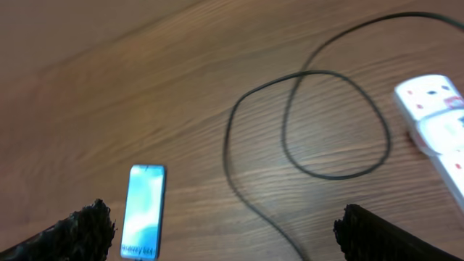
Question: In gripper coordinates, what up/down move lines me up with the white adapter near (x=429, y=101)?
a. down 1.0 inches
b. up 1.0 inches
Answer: a. down 1.0 inches

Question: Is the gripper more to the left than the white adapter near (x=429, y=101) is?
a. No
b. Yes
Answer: b. Yes

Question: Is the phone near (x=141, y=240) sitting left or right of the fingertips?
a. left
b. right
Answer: a. left

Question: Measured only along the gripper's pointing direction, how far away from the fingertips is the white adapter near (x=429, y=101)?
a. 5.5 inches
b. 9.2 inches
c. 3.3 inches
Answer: b. 9.2 inches

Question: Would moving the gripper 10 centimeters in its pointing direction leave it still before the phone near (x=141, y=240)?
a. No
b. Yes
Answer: b. Yes

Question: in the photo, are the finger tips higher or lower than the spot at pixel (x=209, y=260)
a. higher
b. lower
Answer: a. higher

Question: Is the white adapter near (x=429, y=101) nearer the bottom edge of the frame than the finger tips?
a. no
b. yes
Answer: a. no

